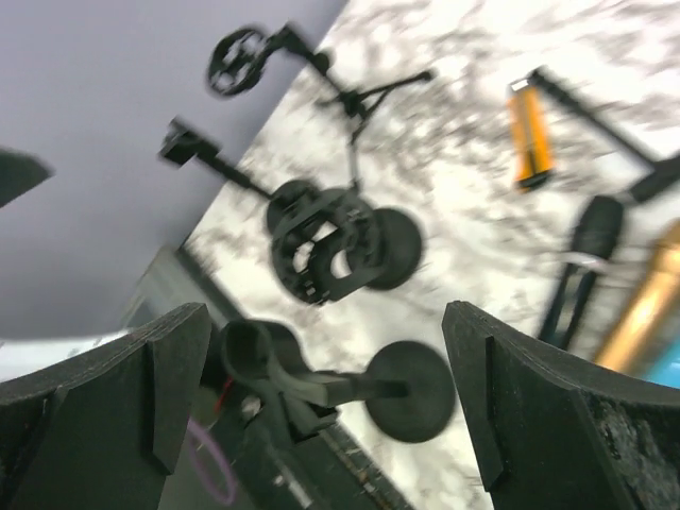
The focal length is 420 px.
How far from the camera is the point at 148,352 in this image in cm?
10.1

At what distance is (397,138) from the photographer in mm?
578

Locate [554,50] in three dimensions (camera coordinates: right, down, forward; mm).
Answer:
(254, -249, 496)

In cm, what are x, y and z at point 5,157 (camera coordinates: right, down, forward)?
(-18.0, -5.3, 22.1)

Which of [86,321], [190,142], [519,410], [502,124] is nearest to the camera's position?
[519,410]

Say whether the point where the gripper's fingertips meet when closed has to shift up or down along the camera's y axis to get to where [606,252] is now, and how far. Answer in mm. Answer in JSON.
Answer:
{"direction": "up", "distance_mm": 24}

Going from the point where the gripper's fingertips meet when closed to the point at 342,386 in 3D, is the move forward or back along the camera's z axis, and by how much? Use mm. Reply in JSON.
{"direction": "forward", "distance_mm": 125}

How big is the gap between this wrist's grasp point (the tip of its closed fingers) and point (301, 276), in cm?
24.6

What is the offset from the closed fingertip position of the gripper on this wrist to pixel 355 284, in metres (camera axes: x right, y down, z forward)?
(0.017, 0.004, 0.219)

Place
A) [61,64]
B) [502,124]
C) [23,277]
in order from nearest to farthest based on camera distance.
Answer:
[502,124] < [61,64] < [23,277]

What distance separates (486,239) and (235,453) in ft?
1.411

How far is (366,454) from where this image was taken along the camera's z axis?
0.475m

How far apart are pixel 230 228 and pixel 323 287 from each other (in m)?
0.375

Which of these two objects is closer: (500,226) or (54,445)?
(54,445)

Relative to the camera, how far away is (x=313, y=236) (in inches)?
15.84

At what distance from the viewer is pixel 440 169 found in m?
0.529

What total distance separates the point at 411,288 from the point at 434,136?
20.6 cm

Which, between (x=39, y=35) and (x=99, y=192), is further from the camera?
(x=99, y=192)

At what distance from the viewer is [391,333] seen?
49.8cm

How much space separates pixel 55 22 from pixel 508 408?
2.229ft

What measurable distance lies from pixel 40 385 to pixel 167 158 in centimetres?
43.2

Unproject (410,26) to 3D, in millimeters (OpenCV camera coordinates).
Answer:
(103, -352, 629)

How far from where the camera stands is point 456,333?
0.135 m

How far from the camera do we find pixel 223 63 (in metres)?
0.505

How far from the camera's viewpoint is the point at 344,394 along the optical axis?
27.4 centimetres

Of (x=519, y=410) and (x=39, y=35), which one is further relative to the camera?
(x=39, y=35)

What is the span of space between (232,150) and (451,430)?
60.3cm
